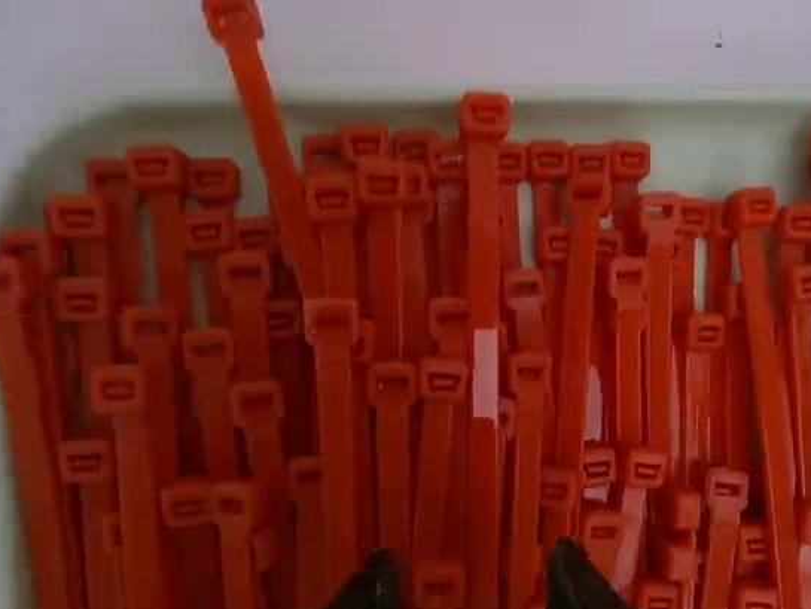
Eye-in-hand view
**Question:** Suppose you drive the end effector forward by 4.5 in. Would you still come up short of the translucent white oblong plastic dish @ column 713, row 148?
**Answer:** No

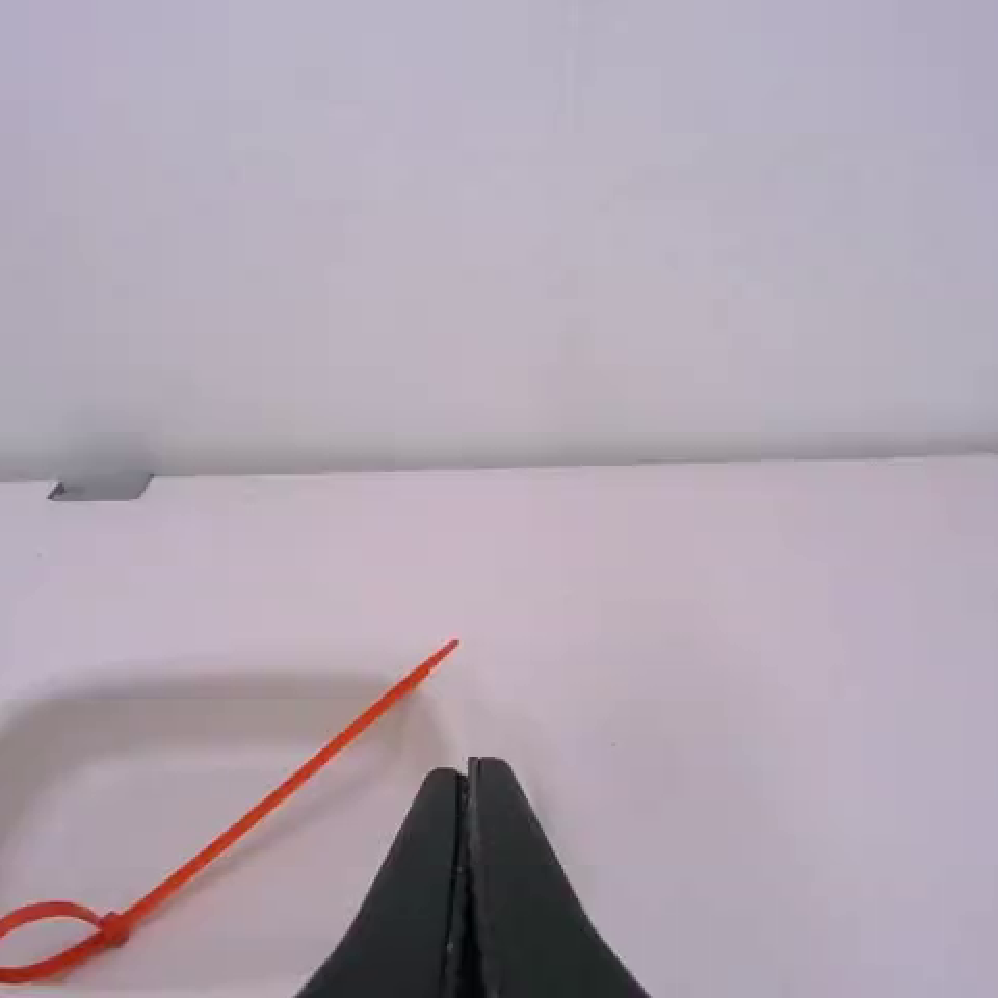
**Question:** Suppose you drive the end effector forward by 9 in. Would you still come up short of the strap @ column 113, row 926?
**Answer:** No

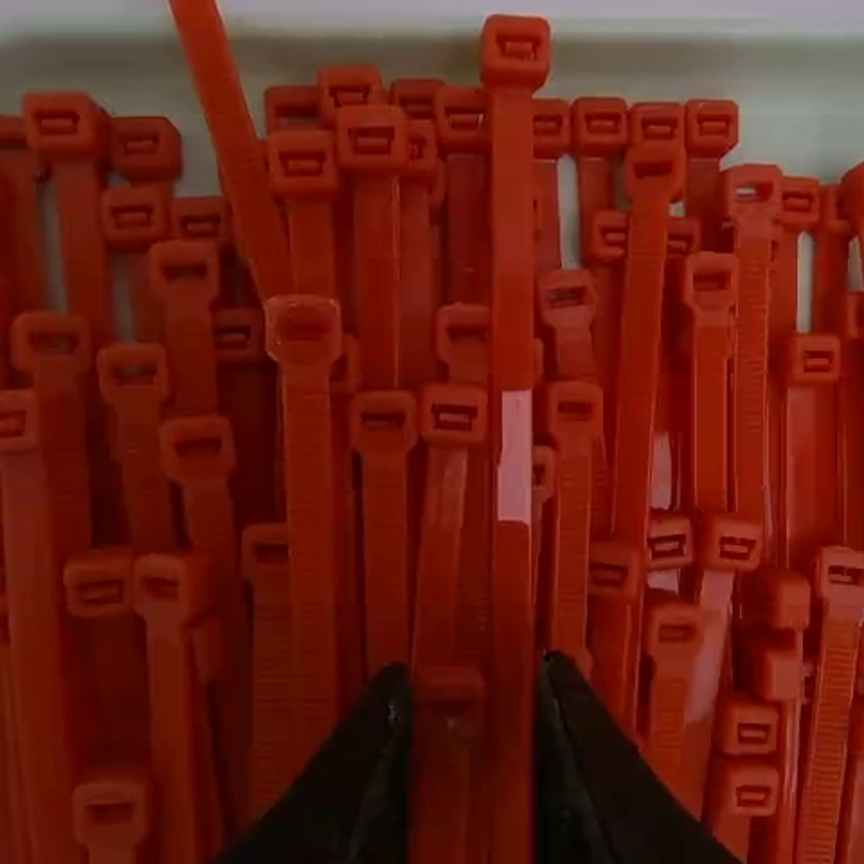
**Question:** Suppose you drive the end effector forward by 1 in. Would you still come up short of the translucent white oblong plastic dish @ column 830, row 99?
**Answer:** Yes

